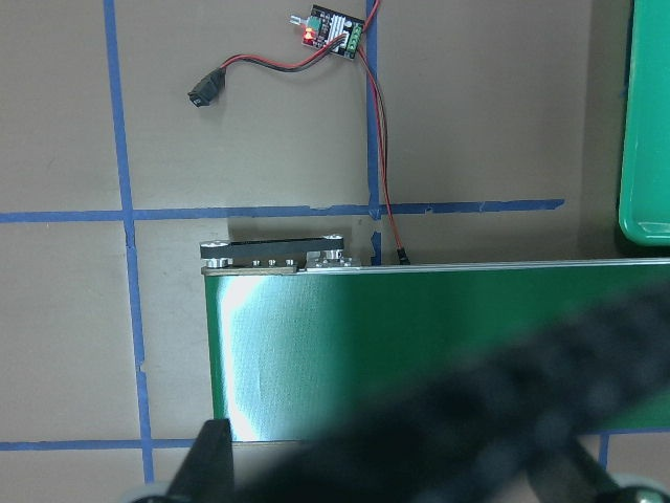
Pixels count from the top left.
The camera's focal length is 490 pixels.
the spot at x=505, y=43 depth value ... 45 centimetres
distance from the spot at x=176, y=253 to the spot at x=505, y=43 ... 37 centimetres
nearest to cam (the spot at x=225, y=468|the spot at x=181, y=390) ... the spot at x=225, y=468
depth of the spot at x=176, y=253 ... 48 centimetres
